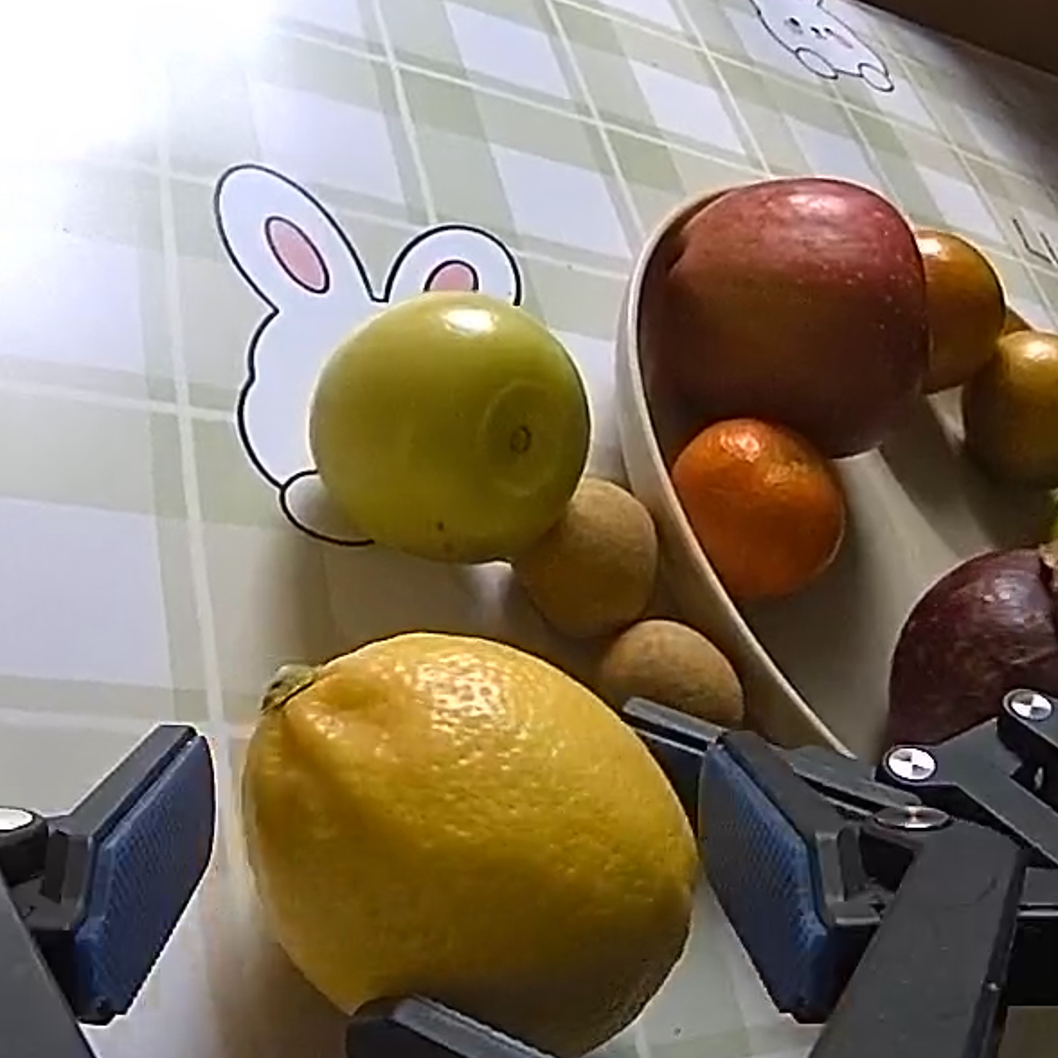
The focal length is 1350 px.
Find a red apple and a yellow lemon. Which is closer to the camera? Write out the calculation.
Red apple: pixel (792, 301), depth ≈ 27.1 cm
Yellow lemon: pixel (461, 828), depth ≈ 14.4 cm
Depths: 14.4 < 27.1
Answer: yellow lemon
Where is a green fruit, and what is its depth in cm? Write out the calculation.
Location: (452, 414)
Opposite edges: (310, 427), (589, 427)
Size in pixels = 589 - 310 = 279 px
Real size ≈ 4.7 cm
Distance = focal length * real size / size in pixels = 1350 * 4.7 / 279 = 22.7 cm
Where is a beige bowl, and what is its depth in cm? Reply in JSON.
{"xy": [922, 511], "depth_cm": 32.8}
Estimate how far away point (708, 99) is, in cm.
41.6
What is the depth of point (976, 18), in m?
0.69
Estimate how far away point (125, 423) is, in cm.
23.1
